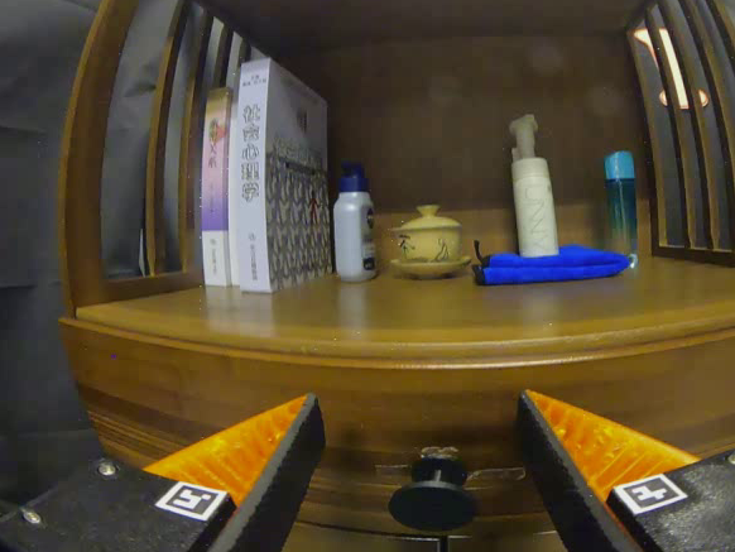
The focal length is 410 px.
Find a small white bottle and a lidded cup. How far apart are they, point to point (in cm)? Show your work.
Small white bottle: at (354, 224), depth ≈ 40.9 cm
Lidded cup: at (430, 240), depth ≈ 40.4 cm
Offset across the image ≈ 7.7 cm
Depth offset = 40.9 − 40.4 = 0.5 cm
Straight-line distance = √(offset across the image² + depth offset²) = √(7.7² + 0.5²) = 7.7 cm
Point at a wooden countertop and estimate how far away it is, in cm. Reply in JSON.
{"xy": [479, 310], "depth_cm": 24.9}
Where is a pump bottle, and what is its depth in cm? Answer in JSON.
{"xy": [532, 190], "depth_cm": 42.9}
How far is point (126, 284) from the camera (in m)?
0.276
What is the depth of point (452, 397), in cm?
16.7
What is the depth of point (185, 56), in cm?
35.1
